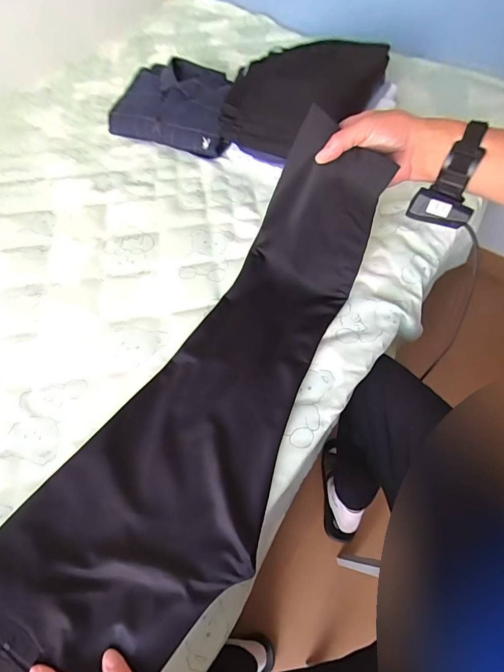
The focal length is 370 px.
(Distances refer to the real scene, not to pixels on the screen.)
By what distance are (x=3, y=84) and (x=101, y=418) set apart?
48.19 inches

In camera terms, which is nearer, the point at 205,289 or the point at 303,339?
the point at 303,339

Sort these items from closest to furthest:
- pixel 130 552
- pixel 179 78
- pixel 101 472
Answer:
pixel 130 552 < pixel 101 472 < pixel 179 78

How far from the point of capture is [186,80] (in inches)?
36.79

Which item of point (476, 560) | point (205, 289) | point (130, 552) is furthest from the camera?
point (205, 289)

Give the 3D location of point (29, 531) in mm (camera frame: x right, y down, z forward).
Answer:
(-274, 243, 412)

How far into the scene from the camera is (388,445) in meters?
0.656

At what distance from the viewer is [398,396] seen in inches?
25.94

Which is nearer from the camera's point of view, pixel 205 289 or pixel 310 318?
pixel 310 318

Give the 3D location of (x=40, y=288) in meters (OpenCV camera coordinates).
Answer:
(-0.391, -0.081, 0.676)

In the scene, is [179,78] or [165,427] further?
[179,78]

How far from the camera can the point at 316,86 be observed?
2.630ft

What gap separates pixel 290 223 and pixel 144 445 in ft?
1.298

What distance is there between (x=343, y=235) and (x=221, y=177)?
414 mm

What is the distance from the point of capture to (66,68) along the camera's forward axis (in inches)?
42.74

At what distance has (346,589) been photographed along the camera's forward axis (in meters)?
0.862

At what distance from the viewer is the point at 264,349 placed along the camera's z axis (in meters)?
0.582

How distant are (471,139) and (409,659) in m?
0.549

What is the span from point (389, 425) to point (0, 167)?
3.253 feet

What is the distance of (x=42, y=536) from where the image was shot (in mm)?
412

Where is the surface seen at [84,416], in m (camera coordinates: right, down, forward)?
(-0.253, 0.124, 0.531)

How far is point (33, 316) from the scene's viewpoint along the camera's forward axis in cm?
63.7

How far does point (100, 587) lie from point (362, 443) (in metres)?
0.475
